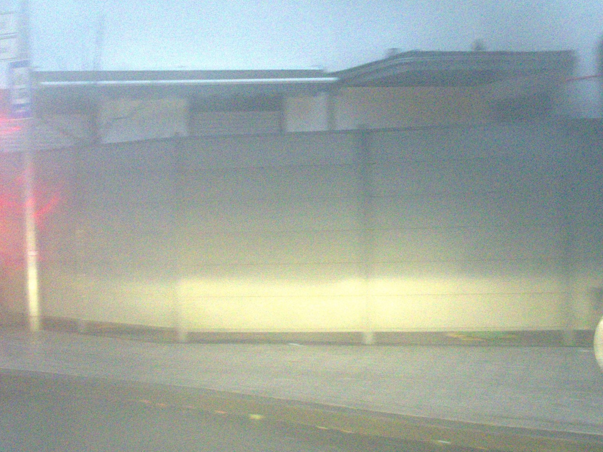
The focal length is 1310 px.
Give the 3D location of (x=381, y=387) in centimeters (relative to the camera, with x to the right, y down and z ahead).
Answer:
(60, 121, 987)

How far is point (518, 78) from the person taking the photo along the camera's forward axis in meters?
18.0

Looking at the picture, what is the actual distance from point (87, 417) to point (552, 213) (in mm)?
4523

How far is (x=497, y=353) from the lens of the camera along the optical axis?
11474 millimetres

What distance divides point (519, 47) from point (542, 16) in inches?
26.2

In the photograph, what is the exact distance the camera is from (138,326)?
13173mm

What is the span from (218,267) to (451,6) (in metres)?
7.81

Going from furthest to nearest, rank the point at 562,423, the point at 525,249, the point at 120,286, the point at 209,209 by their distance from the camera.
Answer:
the point at 120,286, the point at 209,209, the point at 525,249, the point at 562,423

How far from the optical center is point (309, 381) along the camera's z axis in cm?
1016

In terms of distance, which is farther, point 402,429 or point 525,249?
point 525,249

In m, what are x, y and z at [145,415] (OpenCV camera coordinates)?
(-1.19, 1.43, 9.96)

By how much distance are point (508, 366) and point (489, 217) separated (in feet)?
4.72

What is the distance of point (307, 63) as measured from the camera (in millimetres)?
18117

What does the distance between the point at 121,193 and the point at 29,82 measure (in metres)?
1.70

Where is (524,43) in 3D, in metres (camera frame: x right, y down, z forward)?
(3.02, -2.45, 17.82)

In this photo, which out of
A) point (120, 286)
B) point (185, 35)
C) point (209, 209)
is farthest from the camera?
point (185, 35)

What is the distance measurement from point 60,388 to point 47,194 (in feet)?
12.9

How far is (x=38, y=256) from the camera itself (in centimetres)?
1391

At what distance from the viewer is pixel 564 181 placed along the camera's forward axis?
1160 cm

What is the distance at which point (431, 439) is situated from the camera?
331 inches

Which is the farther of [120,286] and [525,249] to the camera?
[120,286]

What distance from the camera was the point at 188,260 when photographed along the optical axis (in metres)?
12.4
